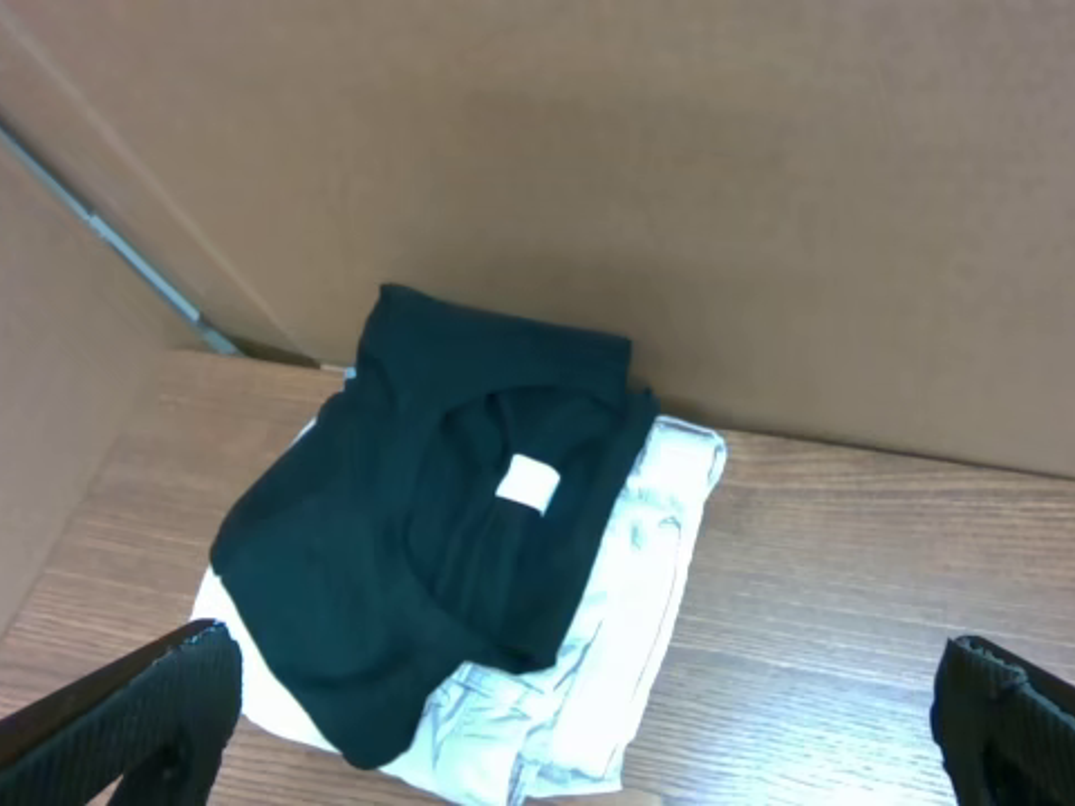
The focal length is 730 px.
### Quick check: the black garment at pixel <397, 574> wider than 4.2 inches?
yes

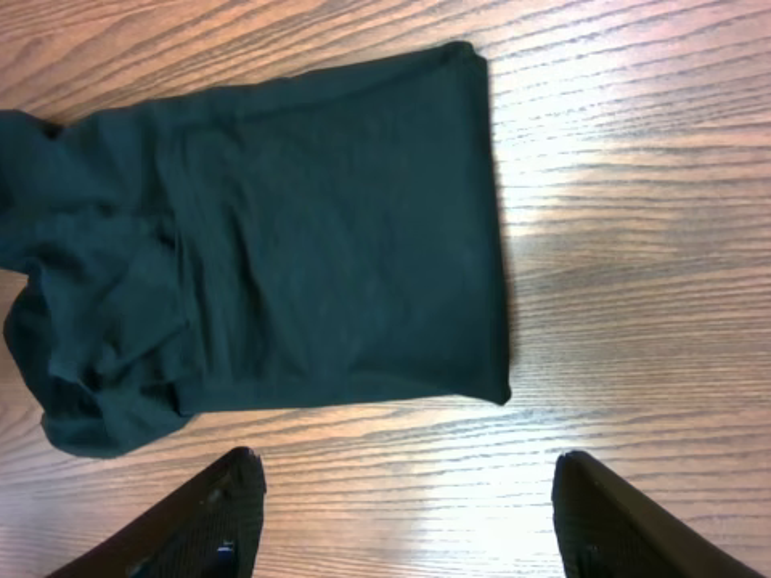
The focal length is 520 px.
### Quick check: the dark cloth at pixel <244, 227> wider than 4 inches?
yes

